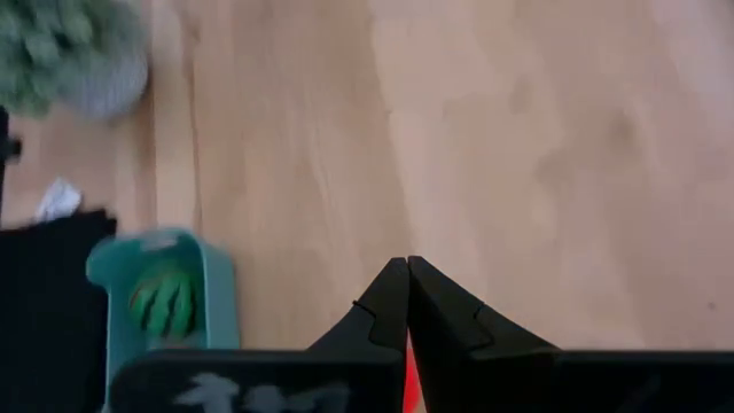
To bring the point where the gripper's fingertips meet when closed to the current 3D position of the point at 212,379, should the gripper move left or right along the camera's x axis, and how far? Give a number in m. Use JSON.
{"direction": "left", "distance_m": 0.025}

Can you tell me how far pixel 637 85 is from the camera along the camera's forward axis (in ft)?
0.958

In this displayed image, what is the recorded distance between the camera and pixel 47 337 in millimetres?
319

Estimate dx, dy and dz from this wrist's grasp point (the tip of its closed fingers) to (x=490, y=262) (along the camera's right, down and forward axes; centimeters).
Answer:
(8.2, 2.3, 17.5)

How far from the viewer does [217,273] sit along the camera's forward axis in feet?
0.936

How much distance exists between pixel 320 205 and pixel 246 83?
149 mm

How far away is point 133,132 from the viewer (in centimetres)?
37.3

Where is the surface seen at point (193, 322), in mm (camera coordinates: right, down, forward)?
(-133, 87, 280)

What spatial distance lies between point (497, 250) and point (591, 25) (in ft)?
0.679

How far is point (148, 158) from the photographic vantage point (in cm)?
36.3

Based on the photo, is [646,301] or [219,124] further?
[219,124]

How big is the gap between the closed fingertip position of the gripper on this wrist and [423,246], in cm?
19.0

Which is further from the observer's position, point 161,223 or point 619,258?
point 161,223

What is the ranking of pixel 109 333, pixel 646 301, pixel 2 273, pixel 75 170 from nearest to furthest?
pixel 646 301, pixel 109 333, pixel 2 273, pixel 75 170

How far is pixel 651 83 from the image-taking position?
29.0 cm

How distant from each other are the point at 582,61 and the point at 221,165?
32.6 centimetres

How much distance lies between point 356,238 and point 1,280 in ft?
1.067

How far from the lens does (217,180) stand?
343 mm

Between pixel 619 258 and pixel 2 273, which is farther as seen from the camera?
pixel 2 273

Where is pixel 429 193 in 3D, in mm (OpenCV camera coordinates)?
(50, -12, 304)

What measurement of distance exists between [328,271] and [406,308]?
0.239 meters

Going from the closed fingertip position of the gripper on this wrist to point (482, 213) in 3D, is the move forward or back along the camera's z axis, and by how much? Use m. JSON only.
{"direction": "forward", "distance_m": 0.184}

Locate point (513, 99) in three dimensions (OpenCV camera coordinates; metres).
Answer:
(0.120, -0.090, 0.309)

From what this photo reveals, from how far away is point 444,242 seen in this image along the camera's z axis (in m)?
0.293

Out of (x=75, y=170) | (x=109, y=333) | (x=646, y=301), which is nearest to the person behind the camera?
(x=646, y=301)

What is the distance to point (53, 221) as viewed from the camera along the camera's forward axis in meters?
0.349

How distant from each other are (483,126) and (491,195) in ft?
0.194
